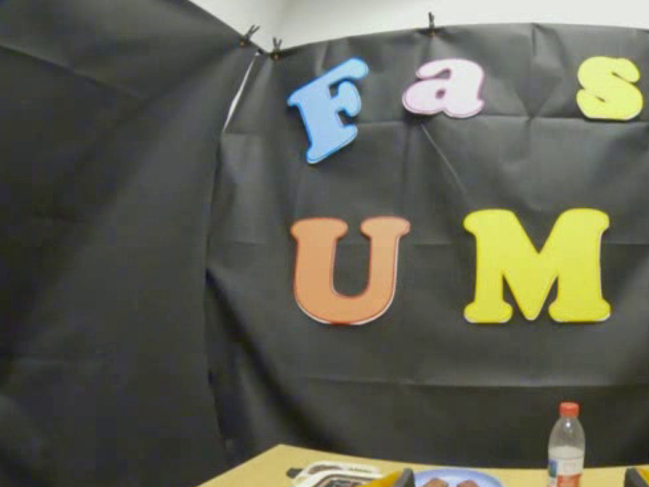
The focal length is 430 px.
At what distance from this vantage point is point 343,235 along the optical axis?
3.719 ft

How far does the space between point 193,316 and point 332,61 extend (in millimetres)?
961

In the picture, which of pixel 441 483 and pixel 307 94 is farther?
pixel 307 94

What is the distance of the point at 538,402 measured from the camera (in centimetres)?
82.5

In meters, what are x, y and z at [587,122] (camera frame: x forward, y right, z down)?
(0.935, 0.650, -0.393)

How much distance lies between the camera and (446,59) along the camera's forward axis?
1151 millimetres

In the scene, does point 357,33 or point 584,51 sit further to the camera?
point 357,33

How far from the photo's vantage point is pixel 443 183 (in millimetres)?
1059

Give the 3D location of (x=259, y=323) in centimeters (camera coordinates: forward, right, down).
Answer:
(112.9, -18.6, 22.9)

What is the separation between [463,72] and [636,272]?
808 millimetres

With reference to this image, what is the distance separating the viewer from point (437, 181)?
106.9 centimetres

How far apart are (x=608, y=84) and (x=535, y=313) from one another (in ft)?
2.541

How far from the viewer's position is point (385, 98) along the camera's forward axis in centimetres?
119.2

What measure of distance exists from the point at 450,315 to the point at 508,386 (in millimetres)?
241

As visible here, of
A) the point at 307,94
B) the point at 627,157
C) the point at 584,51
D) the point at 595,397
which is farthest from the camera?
the point at 307,94

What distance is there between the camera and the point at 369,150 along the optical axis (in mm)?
1168

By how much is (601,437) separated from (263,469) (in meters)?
0.797

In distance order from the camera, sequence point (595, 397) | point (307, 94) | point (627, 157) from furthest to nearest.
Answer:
point (307, 94) > point (627, 157) > point (595, 397)

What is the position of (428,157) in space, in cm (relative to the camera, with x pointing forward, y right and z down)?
(109.4, 26.0, -26.2)

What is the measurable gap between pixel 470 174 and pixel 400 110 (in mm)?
315

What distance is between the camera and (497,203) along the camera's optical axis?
991 mm

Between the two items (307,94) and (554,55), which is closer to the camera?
(554,55)

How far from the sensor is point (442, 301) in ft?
3.251
